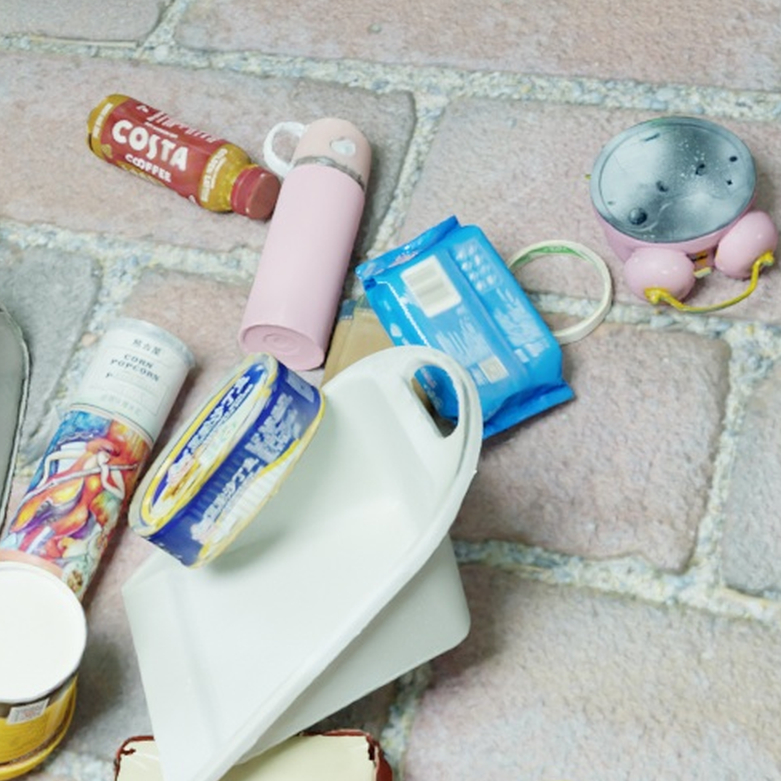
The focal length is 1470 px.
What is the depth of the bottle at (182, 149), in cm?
118.9
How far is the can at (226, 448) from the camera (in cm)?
96.3
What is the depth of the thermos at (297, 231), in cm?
111.1
